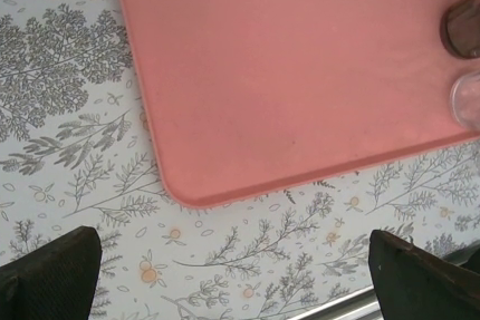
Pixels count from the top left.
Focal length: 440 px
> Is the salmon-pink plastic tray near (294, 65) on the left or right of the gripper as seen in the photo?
Right.
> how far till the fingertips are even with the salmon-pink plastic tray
0.260 m.
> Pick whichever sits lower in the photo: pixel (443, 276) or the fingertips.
Pixel (443, 276).
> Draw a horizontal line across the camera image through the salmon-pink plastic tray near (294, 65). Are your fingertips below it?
Yes.
